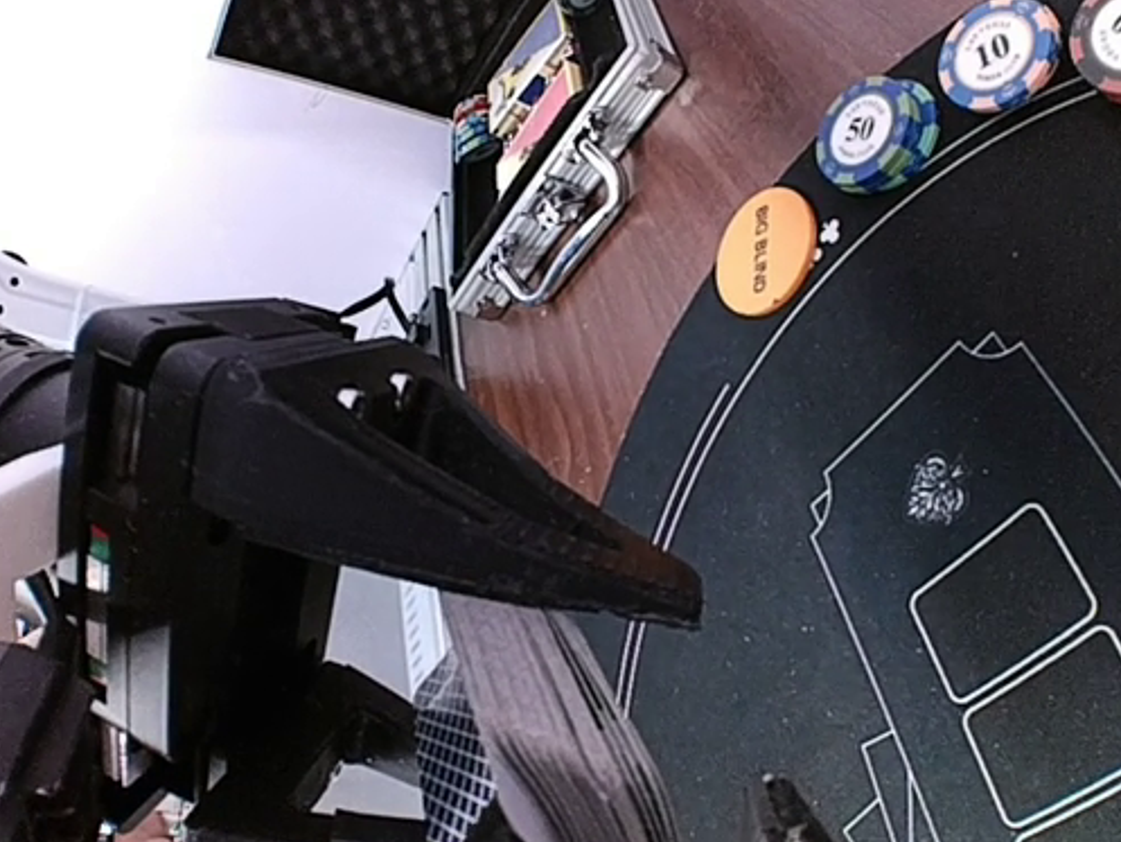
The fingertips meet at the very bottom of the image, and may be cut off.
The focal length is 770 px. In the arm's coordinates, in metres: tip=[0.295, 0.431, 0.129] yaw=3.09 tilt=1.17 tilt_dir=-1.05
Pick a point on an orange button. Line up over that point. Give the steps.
Orange button: at (768, 251)
Going straight down, the gripper lands at: (1021, 758)
Offset right in the image ~ -0.056 m
Offset up in the image ~ 0.175 m
Image right, in the arm's axes = (cos(yaw), sin(yaw)) = (cos(3.09), sin(3.09)) = (-0.999, 0.052)
Image up, in the arm's axes = (-sin(yaw), cos(yaw)) = (-0.052, -0.999)
Move = offset right * image right + offset up * image up = -0.056 * (-0.999, 0.052) + 0.175 * (-0.052, -0.999) = (0.047, -0.178) m
New position = tip + move = (0.295, 0.431) + (0.047, -0.178) = (0.342, 0.253) m
Length of the move = sqrt(0.047**2 + (-0.178)**2) = 0.184 m
Lined up before the move (within 0.02 m)? 0.184 >= 0.02, so no
